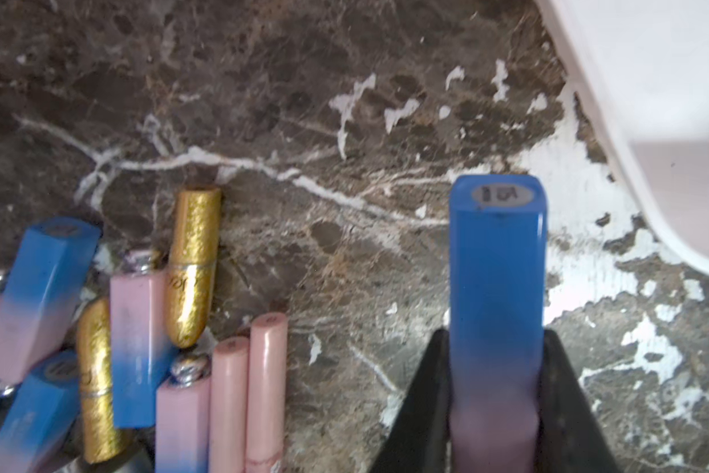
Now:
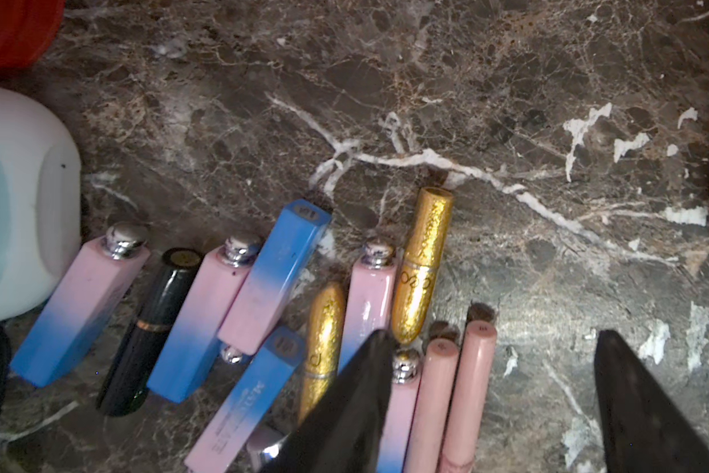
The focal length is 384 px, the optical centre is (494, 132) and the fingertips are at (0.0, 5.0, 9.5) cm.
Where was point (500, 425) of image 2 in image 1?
[314, 414]
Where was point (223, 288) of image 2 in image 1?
out of view
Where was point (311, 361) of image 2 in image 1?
[82, 380]
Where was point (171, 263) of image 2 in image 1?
out of view
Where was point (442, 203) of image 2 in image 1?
[204, 199]
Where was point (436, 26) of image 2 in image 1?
[182, 22]
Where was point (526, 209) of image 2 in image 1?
[305, 193]
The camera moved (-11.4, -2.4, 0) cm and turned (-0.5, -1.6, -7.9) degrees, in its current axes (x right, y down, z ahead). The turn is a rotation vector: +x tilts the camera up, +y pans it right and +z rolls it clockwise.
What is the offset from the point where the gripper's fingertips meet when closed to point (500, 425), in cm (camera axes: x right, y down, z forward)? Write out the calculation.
Match in image 1: (314, 414)
Lens distortion: small
Without the rotation = (314, 414) rotated by (0.5, 1.6, 7.9) degrees = (292, 379)
Parallax in x = 292 - 500 = -208 px
Pixels from centre = 292 - 494 = -202 px
Depth = (focal length * move right - pixels from centre * move ahead) / parallax = (384 * (-11.4) - (-202) * 0) / (-208) = (-4377.6 - 0) / (-208) = -4377.6 / (-208) = 21.0 cm
Right of the camera ≈ 0.3 cm
Down from the camera ≈ 15.0 cm
Offset = (right, down, depth) - fingertips = (0.3, 15.0, 21.0) - (0.0, 5.0, 9.5) = (0.3, 10.0, 11.5) cm
Between the fingers? no
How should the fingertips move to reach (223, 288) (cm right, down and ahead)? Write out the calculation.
Match in image 1: out of view, so can't triangulate
Depth by eye ≈ 18.4 cm
Right of the camera ≈ -13.0 cm
Down from the camera ≈ 7.0 cm
Offset = (right, down, depth) - fingertips = (-13.0, 7.0, 18.4) - (0.0, 5.0, 9.5) = (-13.0, 2.0, 8.9) cm
Between the fingers? no
